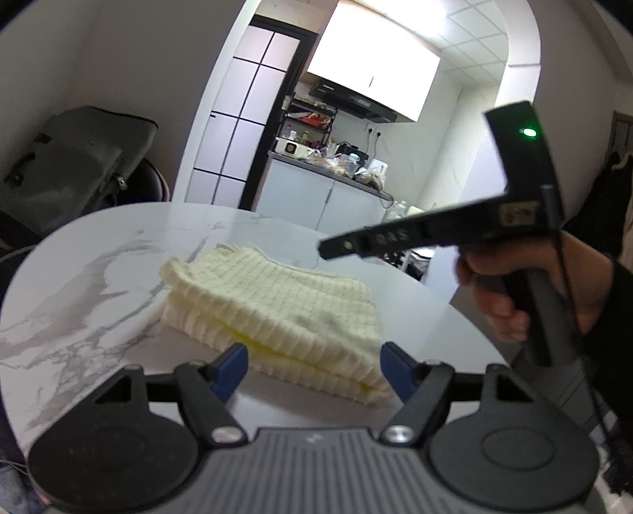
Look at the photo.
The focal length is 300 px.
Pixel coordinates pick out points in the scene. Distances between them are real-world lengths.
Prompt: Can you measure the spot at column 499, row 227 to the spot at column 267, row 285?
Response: About 19.3 cm.

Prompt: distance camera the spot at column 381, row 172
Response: About 224.8 cm.

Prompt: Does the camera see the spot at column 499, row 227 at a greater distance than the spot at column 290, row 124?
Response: No.

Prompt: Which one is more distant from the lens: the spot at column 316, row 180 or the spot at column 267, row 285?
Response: The spot at column 316, row 180.

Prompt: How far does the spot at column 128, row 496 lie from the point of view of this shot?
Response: About 3.4 cm.

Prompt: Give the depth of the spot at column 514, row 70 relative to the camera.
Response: About 88.8 cm.

